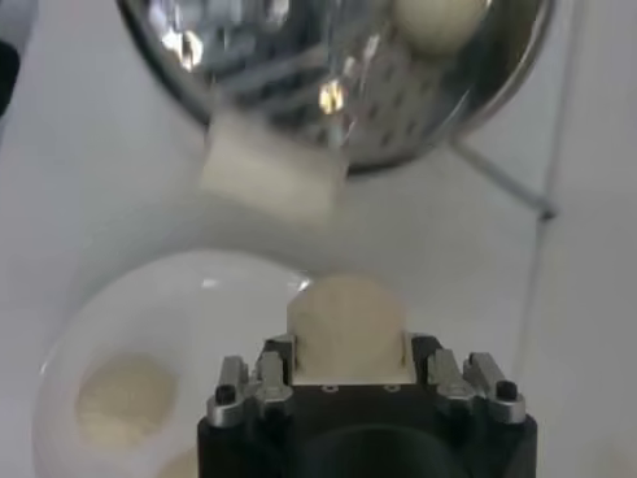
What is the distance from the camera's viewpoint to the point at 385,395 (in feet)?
0.509

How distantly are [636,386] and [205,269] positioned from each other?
0.580m

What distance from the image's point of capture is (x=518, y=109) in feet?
1.744

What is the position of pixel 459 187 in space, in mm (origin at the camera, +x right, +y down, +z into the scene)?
(169, -61, 507)

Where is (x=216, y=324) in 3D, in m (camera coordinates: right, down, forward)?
(-0.102, 0.085, 0.429)

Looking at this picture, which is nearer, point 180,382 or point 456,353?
point 180,382

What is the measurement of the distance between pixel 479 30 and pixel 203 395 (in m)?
0.407

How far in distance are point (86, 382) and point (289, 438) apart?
338 millimetres

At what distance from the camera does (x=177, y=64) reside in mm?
289

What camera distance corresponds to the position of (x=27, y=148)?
40.4 cm

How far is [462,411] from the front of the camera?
0.142m

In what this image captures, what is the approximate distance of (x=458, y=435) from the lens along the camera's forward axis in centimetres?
13.6

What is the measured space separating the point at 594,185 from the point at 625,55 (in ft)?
0.631

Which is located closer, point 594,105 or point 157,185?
point 157,185

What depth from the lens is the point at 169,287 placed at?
1.349ft

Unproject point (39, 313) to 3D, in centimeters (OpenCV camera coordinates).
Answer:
(-25.8, 6.9, 39.9)

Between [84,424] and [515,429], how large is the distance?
0.397 m

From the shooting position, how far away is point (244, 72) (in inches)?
11.98

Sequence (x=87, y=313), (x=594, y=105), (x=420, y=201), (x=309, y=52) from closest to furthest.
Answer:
(x=309, y=52) < (x=87, y=313) < (x=420, y=201) < (x=594, y=105)

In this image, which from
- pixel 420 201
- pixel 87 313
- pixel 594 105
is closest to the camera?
pixel 87 313

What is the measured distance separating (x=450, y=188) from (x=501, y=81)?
0.228 m

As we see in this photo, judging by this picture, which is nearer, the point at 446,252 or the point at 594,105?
the point at 446,252

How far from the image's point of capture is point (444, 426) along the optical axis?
139mm
